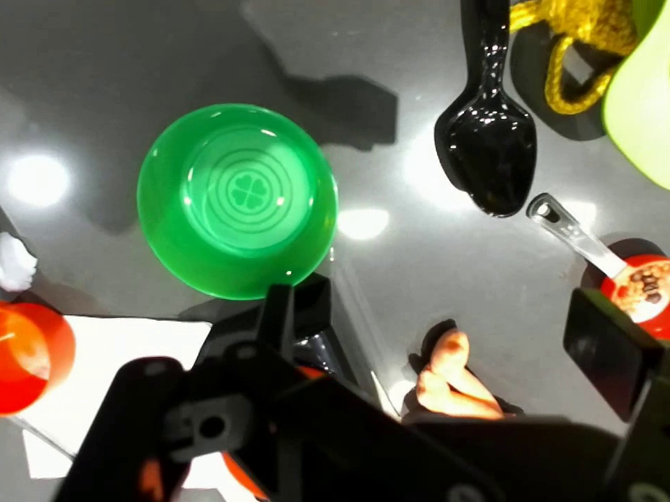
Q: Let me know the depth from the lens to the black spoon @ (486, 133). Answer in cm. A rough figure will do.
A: approximately 32 centimetres
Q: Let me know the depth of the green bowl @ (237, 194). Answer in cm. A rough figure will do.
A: approximately 34 centimetres
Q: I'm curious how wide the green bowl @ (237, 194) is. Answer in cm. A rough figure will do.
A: approximately 12 centimetres
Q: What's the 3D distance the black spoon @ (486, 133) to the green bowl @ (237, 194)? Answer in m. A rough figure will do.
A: approximately 0.16 metres
